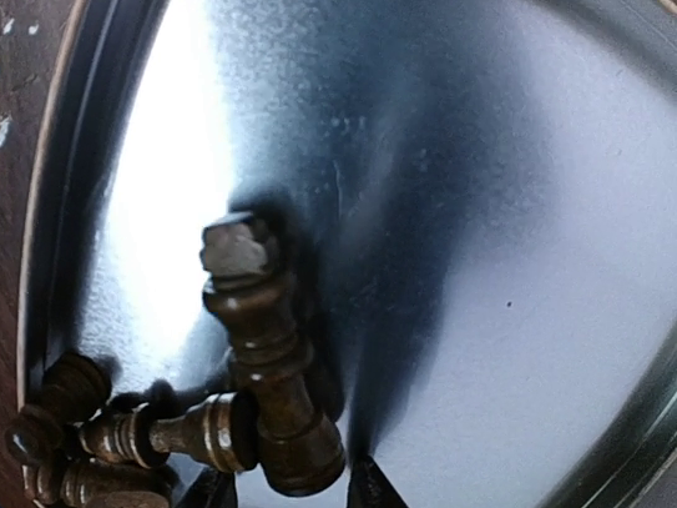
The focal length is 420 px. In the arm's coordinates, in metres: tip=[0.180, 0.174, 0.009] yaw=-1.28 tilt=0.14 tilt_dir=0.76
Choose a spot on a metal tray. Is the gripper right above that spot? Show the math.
Metal tray: at (454, 117)
Spot straight below the gripper: (291, 470)
Gap right in the image ≈ 0.029 m
Gap up in the image ≈ 0.080 m
Image right, in the arm's axes = (cos(yaw), sin(yaw)) = (cos(-1.28), sin(-1.28)) = (0.287, -0.958)
Image up, in the arm's axes = (-sin(yaw), cos(yaw)) = (0.958, 0.287)
Move = gap right * image right + gap up * image up = 0.029 * (0.287, -0.958) + 0.080 * (0.958, 0.287) = (0.085, -0.005) m
New position = tip + move = (0.180, 0.174) + (0.085, -0.005) = (0.265, 0.169) m
Distance to move = sqrt(0.085^2 + (-0.005)^2) = 0.085 m
Lined up (within 0.02 m)? 0.085 >= 0.02, so no
